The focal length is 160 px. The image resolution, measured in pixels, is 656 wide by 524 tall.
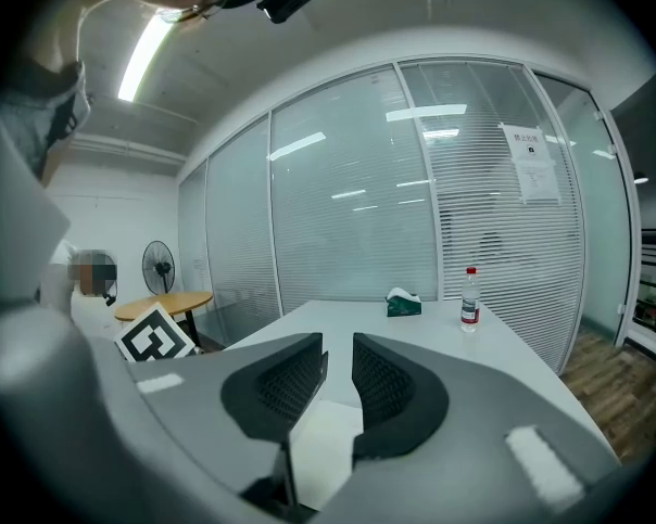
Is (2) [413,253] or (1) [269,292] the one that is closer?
(2) [413,253]

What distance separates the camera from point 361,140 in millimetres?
836

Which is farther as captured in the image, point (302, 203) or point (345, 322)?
point (302, 203)

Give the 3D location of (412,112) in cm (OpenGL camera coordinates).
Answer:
(47.9, 87.4, -67.5)

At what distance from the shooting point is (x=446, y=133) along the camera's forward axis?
2.026ft

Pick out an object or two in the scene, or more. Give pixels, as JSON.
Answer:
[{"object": "white page", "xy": [326, 439]}]

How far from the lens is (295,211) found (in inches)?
42.81

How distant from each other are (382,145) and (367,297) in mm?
895

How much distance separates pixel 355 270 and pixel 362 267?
0.145 feet

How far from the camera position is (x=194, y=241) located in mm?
1833

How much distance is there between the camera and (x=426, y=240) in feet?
2.500

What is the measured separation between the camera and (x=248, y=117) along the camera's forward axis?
4.062 feet

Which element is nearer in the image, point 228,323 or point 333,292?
point 333,292

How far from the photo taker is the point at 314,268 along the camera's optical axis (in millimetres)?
1073

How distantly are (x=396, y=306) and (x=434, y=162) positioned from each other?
2.516ft

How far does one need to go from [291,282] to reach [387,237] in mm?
722

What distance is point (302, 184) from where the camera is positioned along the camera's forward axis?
104.3cm

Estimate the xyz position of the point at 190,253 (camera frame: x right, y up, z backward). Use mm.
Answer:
(-1907, 102, -1933)
